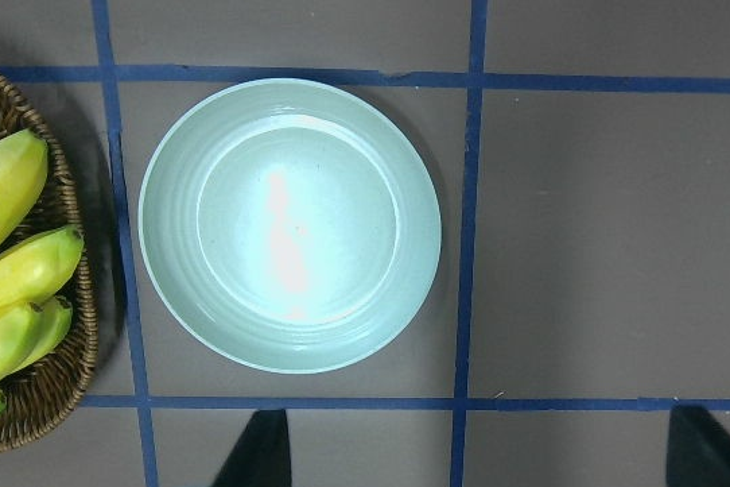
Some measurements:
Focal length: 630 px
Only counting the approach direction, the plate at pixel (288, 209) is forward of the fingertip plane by 27.4 cm.
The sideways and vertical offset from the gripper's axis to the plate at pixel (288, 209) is 11.5 cm left and 2.2 cm up.
